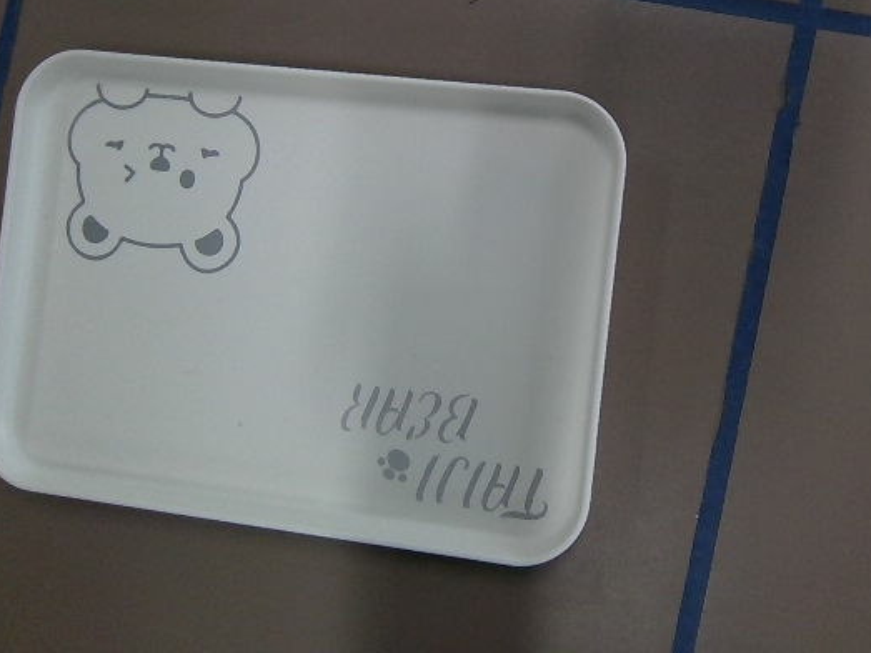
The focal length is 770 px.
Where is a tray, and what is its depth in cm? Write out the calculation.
Location: (302, 302)
Edges: (278, 528), (326, 72)
Size in the image = √((326 − 278)² + (528 − 72)²) = 459 px
Physical size ≈ 22.5 cm
Depth = focal length × physical size ÷ size in the image = 770 × 22.5 ÷ 459 = 37.7 cm
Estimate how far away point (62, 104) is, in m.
0.396
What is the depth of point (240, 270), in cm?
38.6
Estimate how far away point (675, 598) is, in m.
0.362
